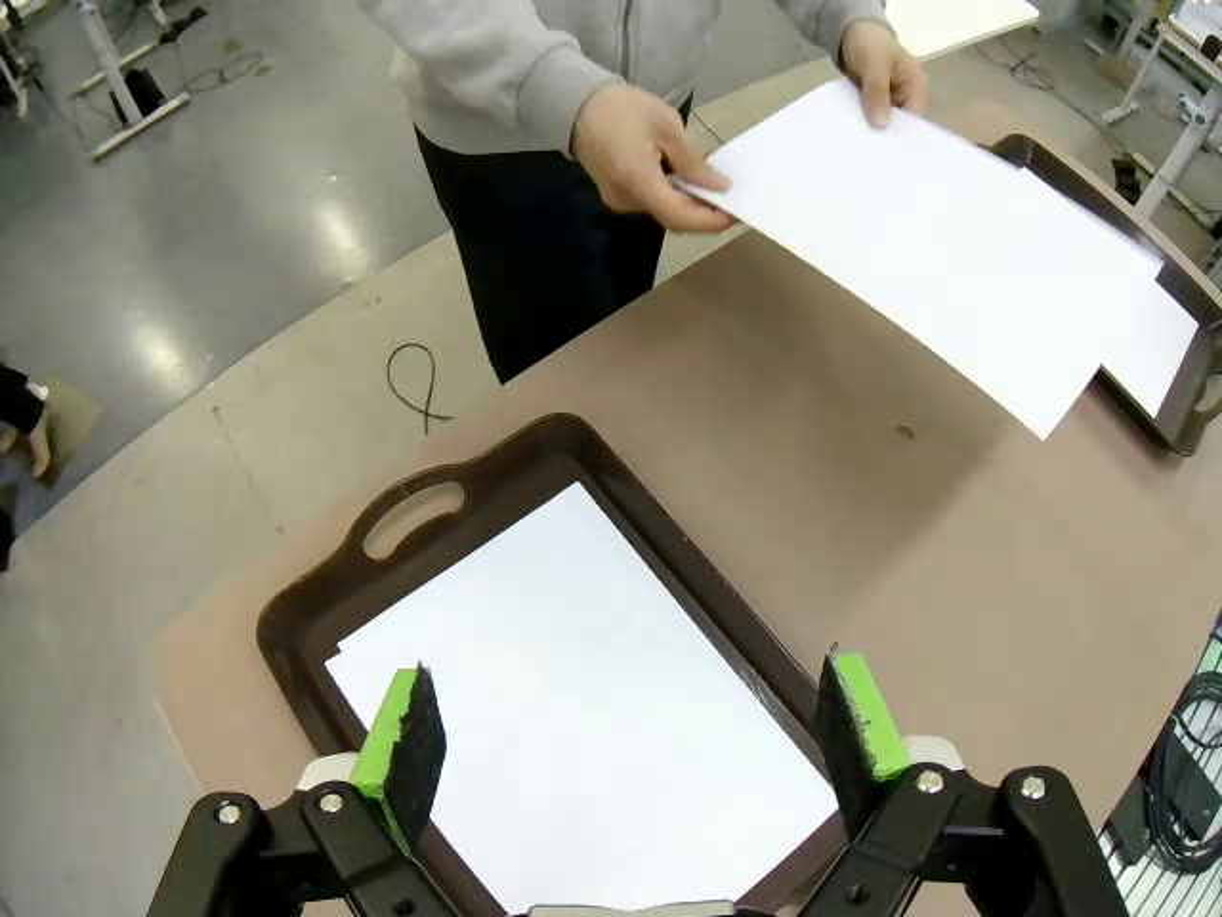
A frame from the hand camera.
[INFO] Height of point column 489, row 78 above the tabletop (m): 0.19
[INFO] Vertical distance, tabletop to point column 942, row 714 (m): 0.00
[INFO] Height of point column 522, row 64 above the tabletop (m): 0.21
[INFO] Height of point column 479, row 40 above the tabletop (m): 0.22
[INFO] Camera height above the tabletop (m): 0.47
